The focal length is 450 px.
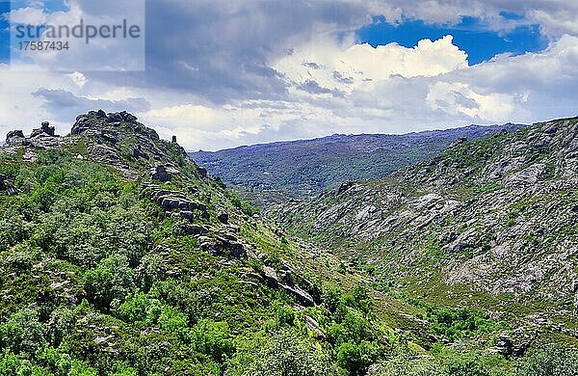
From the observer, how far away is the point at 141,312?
252 feet

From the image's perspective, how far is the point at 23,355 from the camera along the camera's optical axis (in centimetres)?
6097

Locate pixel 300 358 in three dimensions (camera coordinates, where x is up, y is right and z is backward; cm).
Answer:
(-2250, 147, -5988)

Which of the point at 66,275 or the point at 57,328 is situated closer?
the point at 57,328

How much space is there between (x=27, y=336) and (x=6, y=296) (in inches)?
427

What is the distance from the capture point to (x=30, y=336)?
2489 inches

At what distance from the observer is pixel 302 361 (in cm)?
5981

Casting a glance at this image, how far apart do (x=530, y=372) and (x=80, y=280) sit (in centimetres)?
7292

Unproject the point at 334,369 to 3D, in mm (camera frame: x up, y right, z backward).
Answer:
(-29001, 7308, -72250)

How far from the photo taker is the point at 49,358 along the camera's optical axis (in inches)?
2408

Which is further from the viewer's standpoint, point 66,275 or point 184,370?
point 66,275

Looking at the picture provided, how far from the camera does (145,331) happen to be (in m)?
72.4

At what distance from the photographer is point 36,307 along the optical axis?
6931 cm

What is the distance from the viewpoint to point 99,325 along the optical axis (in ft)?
229

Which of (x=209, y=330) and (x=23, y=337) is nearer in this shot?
(x=23, y=337)

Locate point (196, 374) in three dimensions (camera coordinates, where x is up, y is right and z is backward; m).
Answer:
(-27.01, -13.47, -65.56)

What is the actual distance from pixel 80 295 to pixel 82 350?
42.5 feet

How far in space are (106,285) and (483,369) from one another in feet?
199

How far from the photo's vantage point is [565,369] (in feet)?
208

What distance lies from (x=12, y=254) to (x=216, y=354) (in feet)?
134

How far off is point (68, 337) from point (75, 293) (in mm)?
10907
